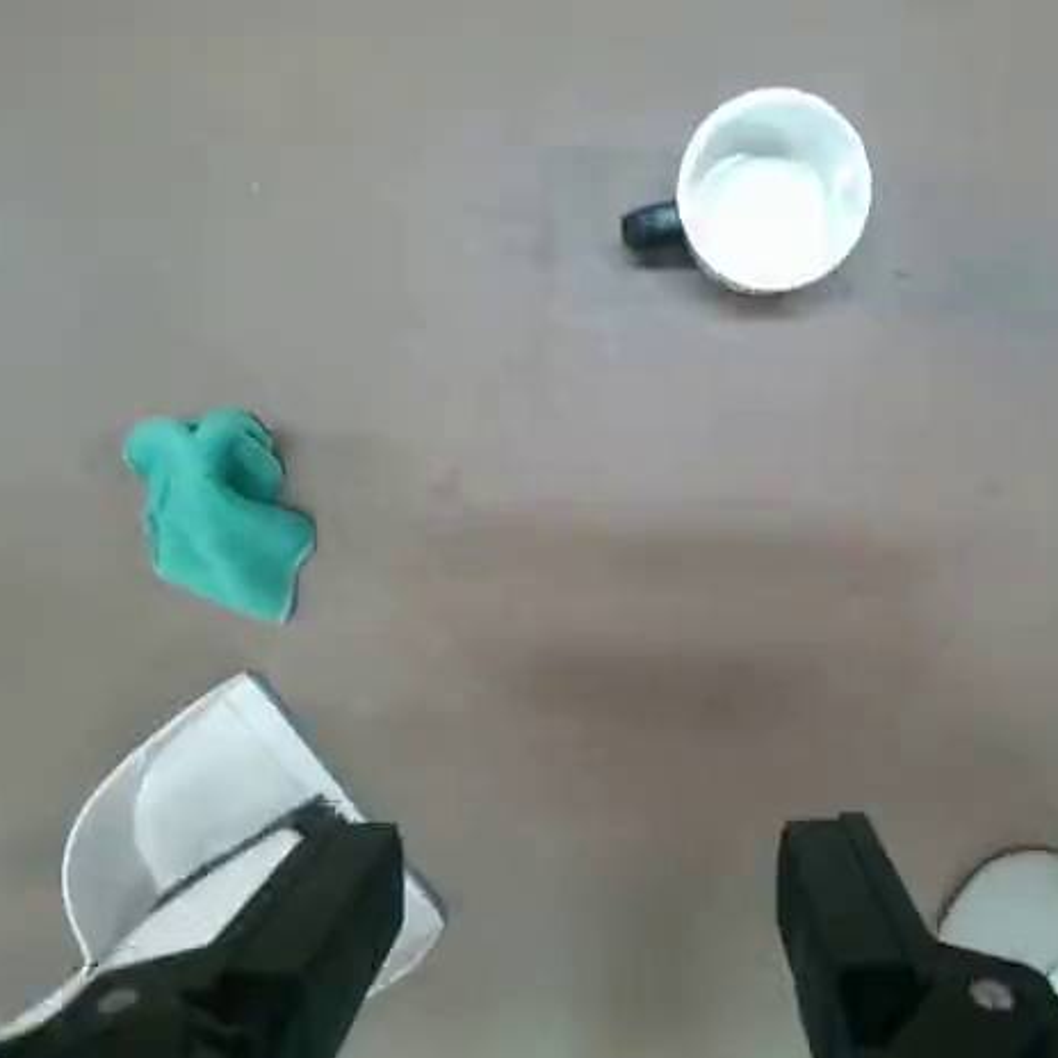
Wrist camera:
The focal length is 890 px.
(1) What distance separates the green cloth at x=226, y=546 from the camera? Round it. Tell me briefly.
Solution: The green cloth at x=226, y=546 is at a depth of 51 centimetres.
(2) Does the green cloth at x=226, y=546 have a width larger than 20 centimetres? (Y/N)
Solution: N
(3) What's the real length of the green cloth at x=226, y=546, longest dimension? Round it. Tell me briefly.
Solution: Measured end to end, the green cloth at x=226, y=546 is approximately 12 centimetres.
